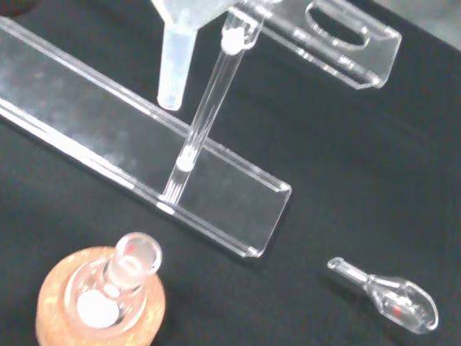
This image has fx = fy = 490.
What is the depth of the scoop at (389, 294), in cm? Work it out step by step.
Physical span ≈ 11.0 cm
Edge pixels: (328, 260), (437, 321)
Apparent span = √((437 − 328)² + (321 − 260)²) = 125 px
Distance = focal length × physical span ÷ apparent span = 490 × 11.0 ÷ 125 = 43.1 cm
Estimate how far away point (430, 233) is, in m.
0.534
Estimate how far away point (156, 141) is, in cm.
46.2
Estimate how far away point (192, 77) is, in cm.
54.5
